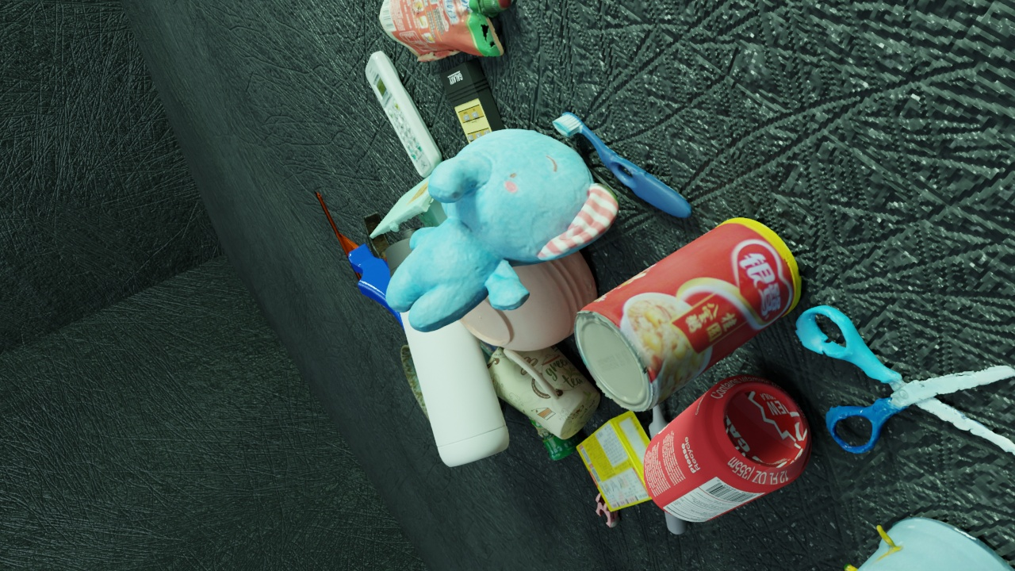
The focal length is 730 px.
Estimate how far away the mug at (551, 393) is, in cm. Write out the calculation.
Edge pixels: (496, 349), (590, 418)
Physical size across the view ≈ 11.4 cm
Size in pixels = √((590 − 496)² + (418 − 349)²) = 117 px
Depth = focal length × physical size / size in pixels = 730 × 11.4 / 117 = 71.1 cm
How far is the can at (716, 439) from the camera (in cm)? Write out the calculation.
Edge pixels: (647, 488), (802, 411)
Physical size across the view ≈ 12.2 cm
Size in pixels = √((802 − 647)² + (488 − 411)²) = 173 px
Depth = focal length × physical size / size in pixels = 730 × 12.2 / 173 = 51.5 cm
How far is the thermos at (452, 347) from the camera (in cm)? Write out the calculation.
Edge pixels: (410, 239), (476, 461)
Physical size across the view ≈ 23.0 cm
Size in pixels = √((476 − 410)² + (461 − 239)²) = 232 px
Depth = focal length × physical size / size in pixels = 730 × 23.0 / 232 = 72.4 cm
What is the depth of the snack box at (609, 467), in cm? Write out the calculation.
Edge pixels: (608, 420), (649, 500)
Physical size across the view ≈ 8.6 cm
Size in pixels = √((649 − 608)² + (500 − 420)²) = 90 px
Depth = focal length × physical size / size in pixels = 730 × 8.6 / 90 = 69.8 cm
